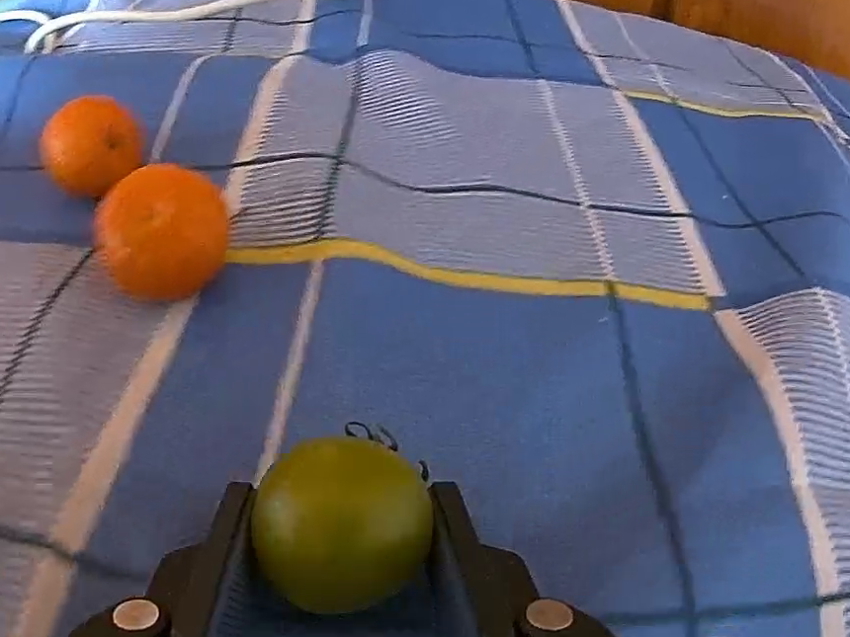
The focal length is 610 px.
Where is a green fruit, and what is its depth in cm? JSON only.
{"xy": [339, 527], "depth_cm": 9.7}
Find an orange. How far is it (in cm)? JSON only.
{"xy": [163, 220], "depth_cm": 16.1}
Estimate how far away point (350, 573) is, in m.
0.097
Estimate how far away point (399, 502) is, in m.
0.101
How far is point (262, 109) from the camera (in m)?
0.248
